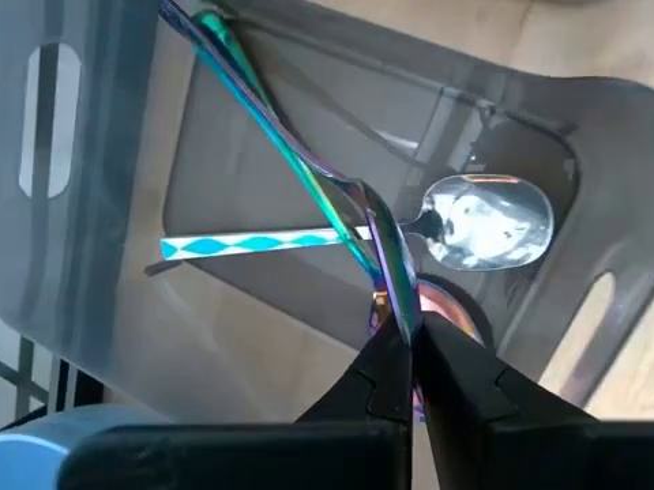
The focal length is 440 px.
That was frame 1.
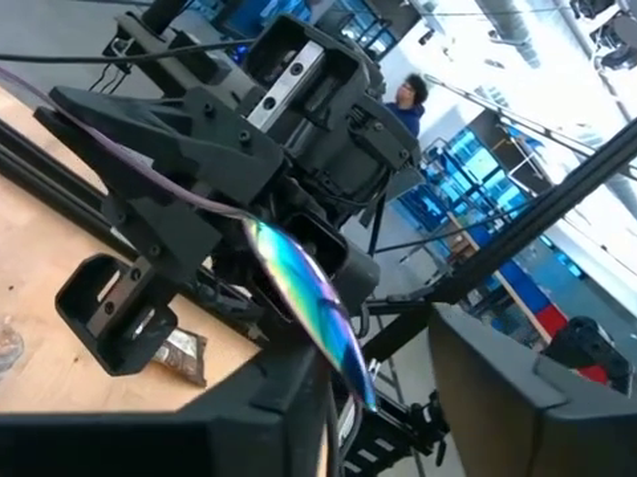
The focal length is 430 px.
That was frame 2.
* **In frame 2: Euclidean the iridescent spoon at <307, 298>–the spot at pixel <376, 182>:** 0.198m.
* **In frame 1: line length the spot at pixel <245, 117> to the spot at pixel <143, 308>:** 0.118m.
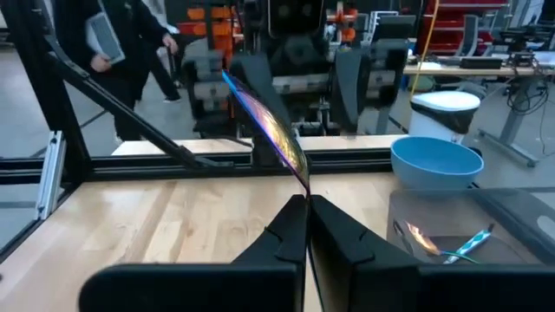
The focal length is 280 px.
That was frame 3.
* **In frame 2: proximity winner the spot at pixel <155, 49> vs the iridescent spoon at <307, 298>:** The iridescent spoon at <307, 298>.
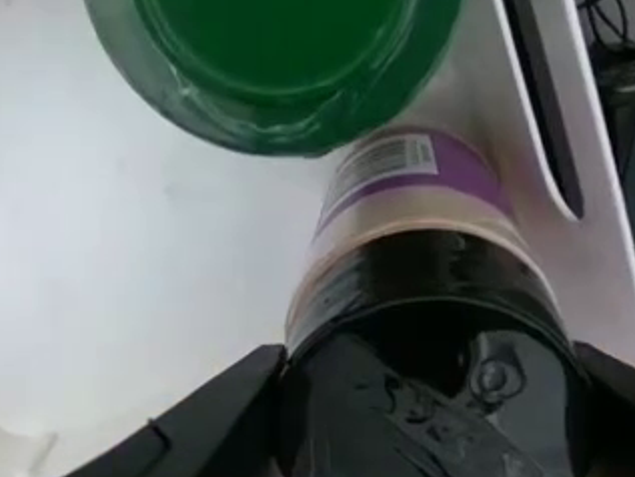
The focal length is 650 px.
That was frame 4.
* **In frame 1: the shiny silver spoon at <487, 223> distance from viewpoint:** 0.146m.
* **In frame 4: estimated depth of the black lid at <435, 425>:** 0.082m.
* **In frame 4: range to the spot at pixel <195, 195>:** 0.186m.
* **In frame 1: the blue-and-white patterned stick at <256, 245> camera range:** 0.198m.
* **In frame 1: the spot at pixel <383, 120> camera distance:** 0.168m.
